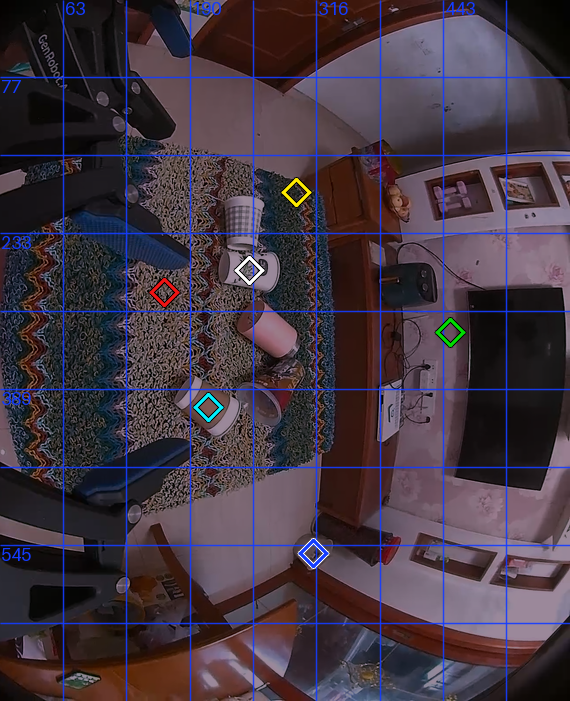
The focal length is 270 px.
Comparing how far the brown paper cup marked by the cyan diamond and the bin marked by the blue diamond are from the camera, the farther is the bin.
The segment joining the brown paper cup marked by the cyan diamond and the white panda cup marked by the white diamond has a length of 0.222 metres.
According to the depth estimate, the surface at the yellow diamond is 0.559 metres from the camera.
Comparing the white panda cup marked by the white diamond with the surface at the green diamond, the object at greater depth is the surface at the green diamond.
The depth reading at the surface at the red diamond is 0.392 metres.
